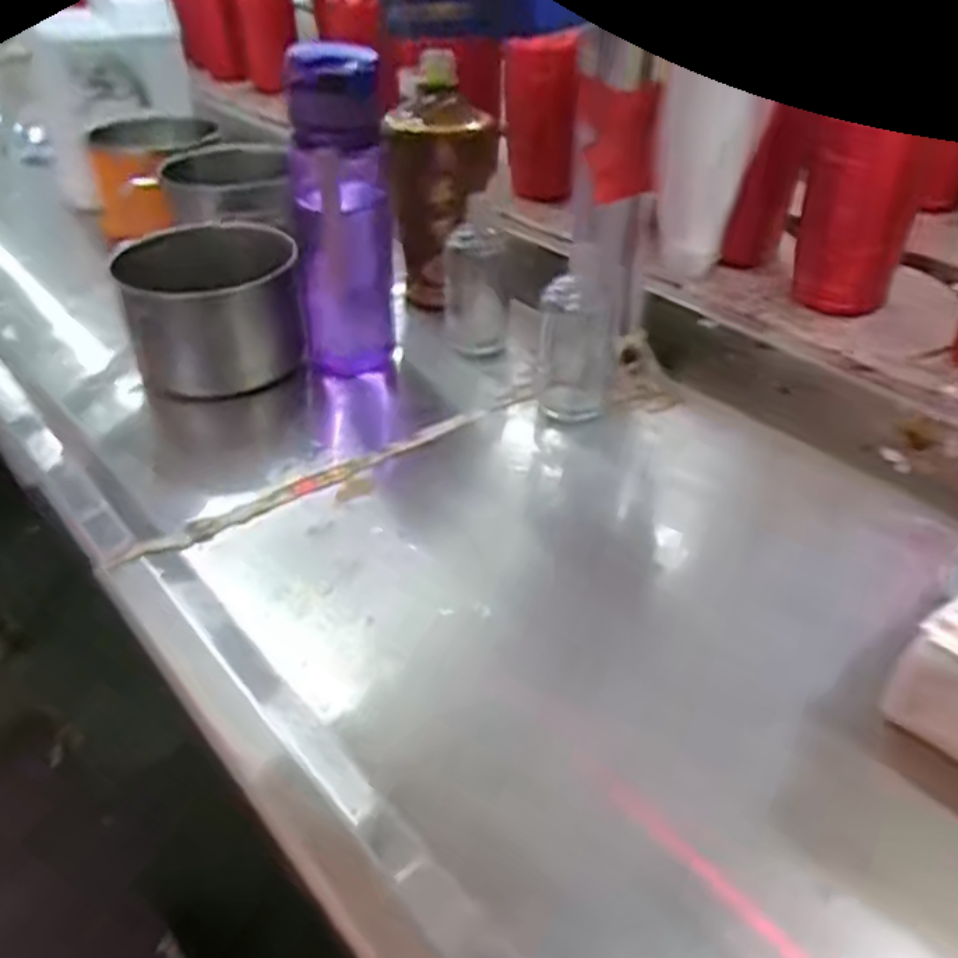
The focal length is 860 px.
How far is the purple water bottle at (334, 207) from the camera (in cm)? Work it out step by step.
Endpoints: (326, 42), (357, 375)
True size ≈ 24.0 cm
Apparent size = √((357 − 326)² + (375 − 42)²) = 334 px
Distance = focal length × true size ÷ apparent size = 860 × 24.0 ÷ 334 = 61.8 cm
